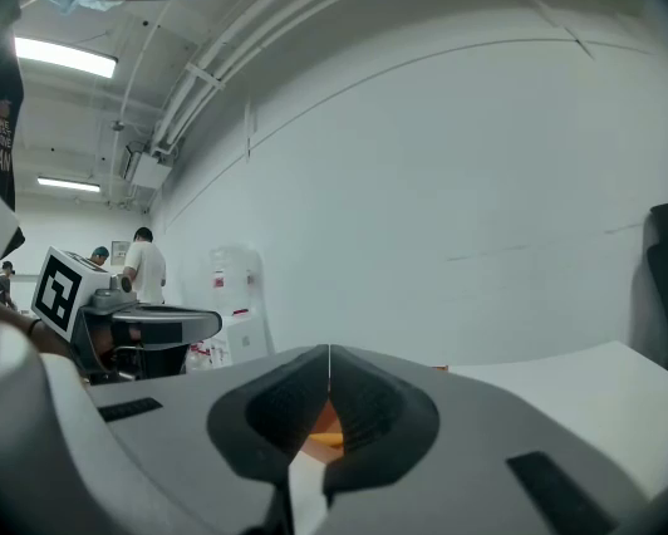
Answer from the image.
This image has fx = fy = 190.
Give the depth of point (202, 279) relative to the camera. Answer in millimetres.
1680 millimetres, roughly.

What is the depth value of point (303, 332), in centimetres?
Close to 104.9 centimetres.

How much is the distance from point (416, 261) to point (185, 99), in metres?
Roughly 2.330 metres in a straight line.

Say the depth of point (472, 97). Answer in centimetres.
54.1 centimetres or so.

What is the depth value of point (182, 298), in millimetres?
I'd say 2030 millimetres.

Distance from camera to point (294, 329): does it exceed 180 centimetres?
no

